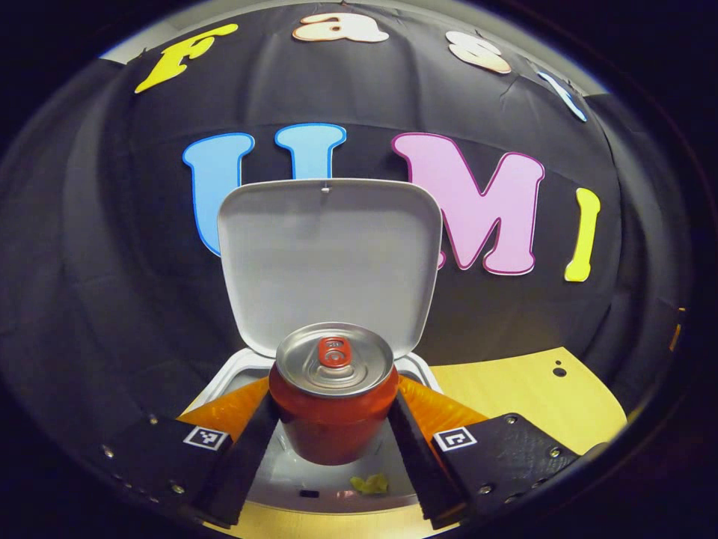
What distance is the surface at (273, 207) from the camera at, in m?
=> 0.178 m
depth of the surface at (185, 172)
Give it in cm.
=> 37.3 cm
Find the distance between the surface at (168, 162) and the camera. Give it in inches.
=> 14.2 in
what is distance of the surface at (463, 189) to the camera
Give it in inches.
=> 16.3 in
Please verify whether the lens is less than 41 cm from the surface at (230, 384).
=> yes
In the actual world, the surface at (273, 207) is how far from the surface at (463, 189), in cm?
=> 38.2 cm
